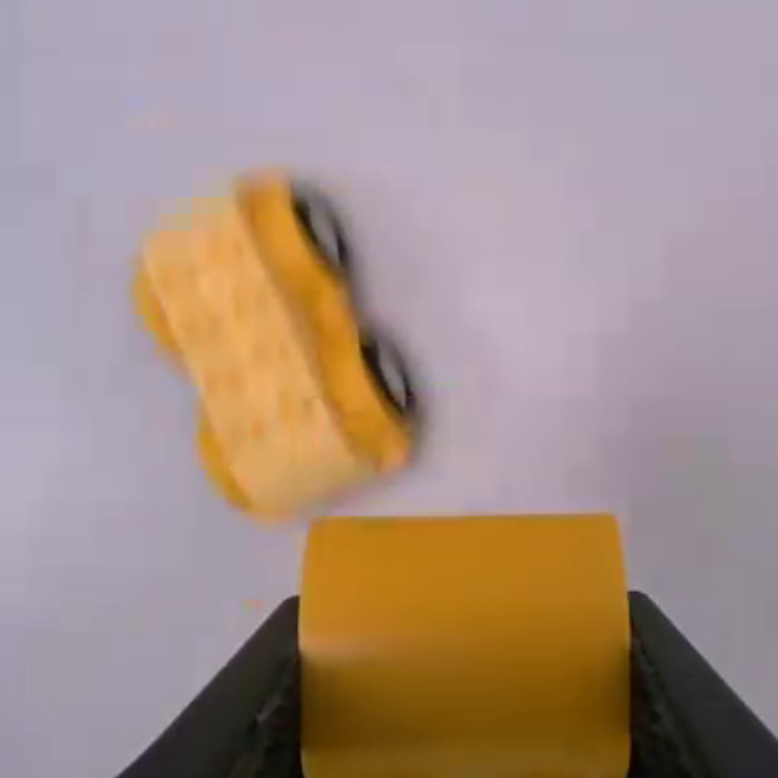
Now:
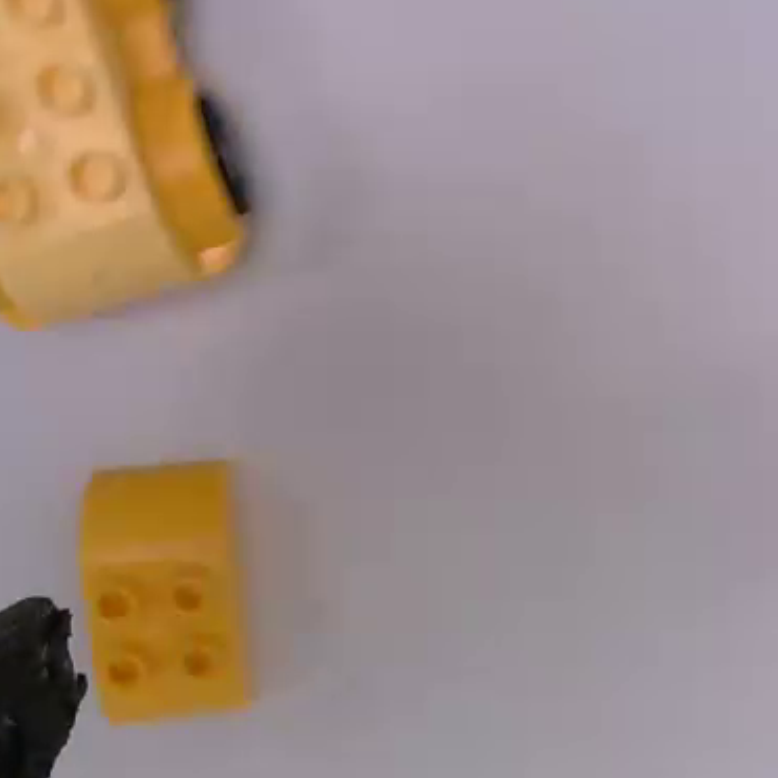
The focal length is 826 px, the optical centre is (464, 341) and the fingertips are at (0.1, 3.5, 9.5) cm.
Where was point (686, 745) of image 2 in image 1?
out of view
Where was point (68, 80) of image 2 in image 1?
[271, 349]
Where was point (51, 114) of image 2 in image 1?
[263, 373]
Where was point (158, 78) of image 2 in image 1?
[334, 336]
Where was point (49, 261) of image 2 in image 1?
[271, 469]
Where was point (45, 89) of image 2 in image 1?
[258, 357]
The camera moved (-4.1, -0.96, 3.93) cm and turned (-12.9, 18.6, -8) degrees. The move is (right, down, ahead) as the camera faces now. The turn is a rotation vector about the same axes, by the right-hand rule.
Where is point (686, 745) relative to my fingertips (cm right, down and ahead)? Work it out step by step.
Match in image 1: out of view, so can't triangulate
Depth by eye: about 21.9 cm
Right of the camera = (x - centre x) * depth / focal length = (686 - 464) * 21.9 / 826 = 5.9 cm
Down from the camera = (y - centre y) * depth / focal length = (745 - 341) * 21.9 / 826 = 10.7 cm
From the fingertips = (right, down, depth) - fingertips = (5.9, 10.7, 21.9) - (0.1, 3.5, 9.5) = (5.8, 7.2, 12.4) cm
Would closing now pinch that exact spot? no
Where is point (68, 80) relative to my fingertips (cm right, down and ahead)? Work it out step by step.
Match in image 1: (271, 349)
Lens distortion: small
Without the rotation = (271, 349) rotated by (12.9, -18.6, 8) degrees = (-43, 93)
Parallax in x = -43 - 68 = -111 px
Pixels from centre = -43 - 464 = -507 px
Depth = (focal length * move right - pixels from centre * move ahead) / parallax = (826 * (-4.1) - (-507) * 3.93) / (-111) = (-3386.6 - (-1992.51)) / (-111) = -1394.09 / (-111) = 12.6 cm
Right of the camera = (x - centre x) * depth / focal length = (68 - 464) * 12.6 / 826 = -6.0 cm
Down from the camera = (y - centre y) * depth / focal length = (80 - 341) * 12.6 / 826 = -4.0 cm
From the fingertips = (right, down, depth) - fingertips = (-6.0, -4.0, 12.6) - (0.1, 3.5, 9.5) = (-6.1, -7.5, 3.1) cm
Would closing now pinch that exact spot? no
